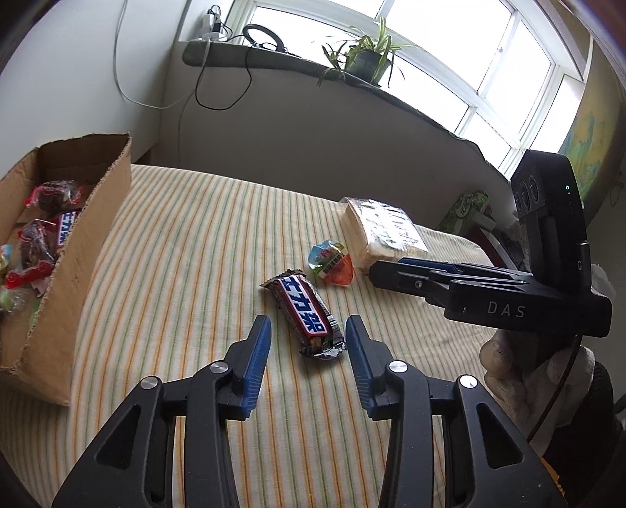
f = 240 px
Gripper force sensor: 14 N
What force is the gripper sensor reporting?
14 N
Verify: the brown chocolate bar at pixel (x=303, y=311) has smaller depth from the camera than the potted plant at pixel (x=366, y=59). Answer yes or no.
yes
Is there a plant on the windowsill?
Yes, there is
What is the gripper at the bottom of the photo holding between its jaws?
Nothing, the jaws are open
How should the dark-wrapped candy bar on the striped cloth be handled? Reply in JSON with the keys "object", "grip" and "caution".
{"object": "dark-wrapped candy bar", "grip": "close gently across the middle of the bar", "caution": "avoid squeezing hard, which could crush the bar or tear the wrapper"}
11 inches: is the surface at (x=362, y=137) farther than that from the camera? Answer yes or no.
yes
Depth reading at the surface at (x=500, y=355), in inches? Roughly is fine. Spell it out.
five inches
